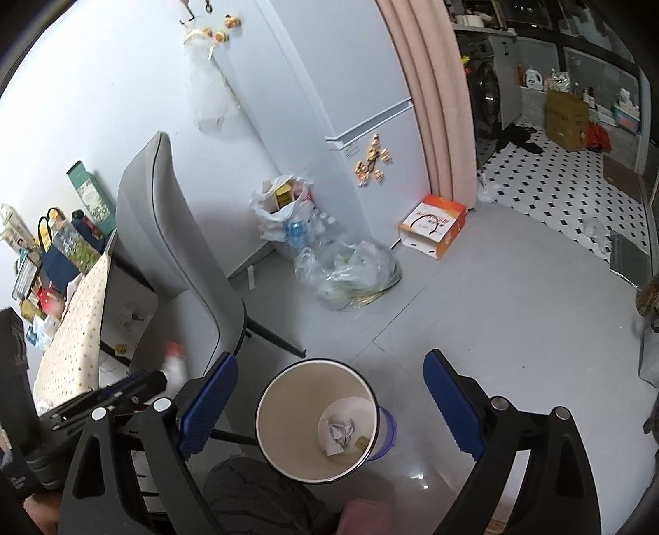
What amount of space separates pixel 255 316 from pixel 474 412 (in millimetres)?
1197

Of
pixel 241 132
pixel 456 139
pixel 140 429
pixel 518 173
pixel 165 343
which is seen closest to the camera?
pixel 140 429

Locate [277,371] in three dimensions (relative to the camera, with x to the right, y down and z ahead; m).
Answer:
(-0.208, 0.358, 0.954)

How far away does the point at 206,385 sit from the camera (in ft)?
0.272

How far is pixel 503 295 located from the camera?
792mm

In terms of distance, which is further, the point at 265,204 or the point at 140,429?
the point at 265,204

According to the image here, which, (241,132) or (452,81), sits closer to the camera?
(452,81)

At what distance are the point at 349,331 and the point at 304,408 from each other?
44.3 cm

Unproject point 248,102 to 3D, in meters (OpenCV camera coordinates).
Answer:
(-0.329, -0.735, 0.805)

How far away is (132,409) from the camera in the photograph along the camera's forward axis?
0.122 m

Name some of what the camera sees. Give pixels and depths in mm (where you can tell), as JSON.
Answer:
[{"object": "fridge", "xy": [363, 103], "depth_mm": 667}, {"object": "wrapper", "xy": [175, 362]}]

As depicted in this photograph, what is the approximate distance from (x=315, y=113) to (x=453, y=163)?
618mm

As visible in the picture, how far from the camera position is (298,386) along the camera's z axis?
1.677ft

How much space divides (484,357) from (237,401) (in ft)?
3.165

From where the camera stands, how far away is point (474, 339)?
0.752m

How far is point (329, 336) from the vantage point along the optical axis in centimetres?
97.7

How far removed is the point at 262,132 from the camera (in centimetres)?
94.8

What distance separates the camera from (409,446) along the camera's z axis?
629 mm
